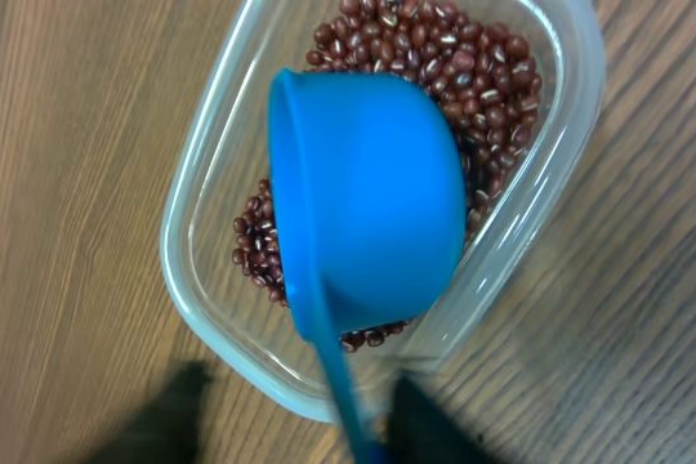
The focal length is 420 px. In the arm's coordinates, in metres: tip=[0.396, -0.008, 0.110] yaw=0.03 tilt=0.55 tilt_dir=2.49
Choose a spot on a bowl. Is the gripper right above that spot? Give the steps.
Bowl: at (244, 326)
Spot straight below the gripper: (355, 333)
Error right in the picture ≈ -0.097 m
Error up in the picture ≈ -0.037 m
Picture right, in the arm's axes = (cos(yaw), sin(yaw)) = (cos(0.03), sin(0.03)) = (1.000, 0.030)
Picture up, in the arm's axes = (-sin(yaw), cos(yaw)) = (-0.030, 1.000)
Move = error right * picture right + error up * picture up = -0.097 * (1.000, 0.030) + (-0.037) * (-0.030, 1.000) = (-0.096, -0.040) m
Target = tip + move = (0.396, -0.008) + (-0.096, -0.040) = (0.300, -0.048) m
Length of the move = sqrt((-0.096)^2 + (-0.040)^2) = 0.104 m
Lined up (within 0.02 m)? 0.104 >= 0.02, so no
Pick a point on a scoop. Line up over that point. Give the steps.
Scoop: at (366, 172)
Spot straight below the gripper: (355, 333)
Error right in the picture ≈ 0.004 m
Error up in the picture ≈ 0.049 m
Picture right, in the arm's axes = (cos(yaw), sin(yaw)) = (cos(0.03), sin(0.03)) = (1.000, 0.030)
Picture up, in the arm's axes = (-sin(yaw), cos(yaw)) = (-0.030, 1.000)
Move = error right * picture right + error up * picture up = 0.004 * (1.000, 0.030) + 0.049 * (-0.030, 1.000) = (0.003, 0.049) m
Target = tip + move = (0.396, -0.008) + (0.003, 0.049) = (0.399, 0.041) m
Length of the move = sqrt(0.003^2 + 0.049^2) = 0.049 m
Lined up already (within 0.02 m)? 0.049 >= 0.02, so no
